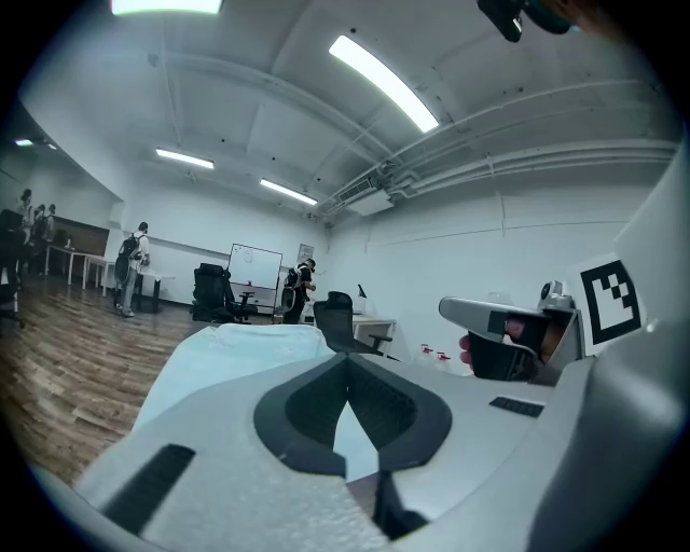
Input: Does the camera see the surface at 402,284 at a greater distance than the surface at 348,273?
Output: no
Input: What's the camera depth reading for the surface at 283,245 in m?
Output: 4.30
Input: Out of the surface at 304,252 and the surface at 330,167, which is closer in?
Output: surface at 330,167
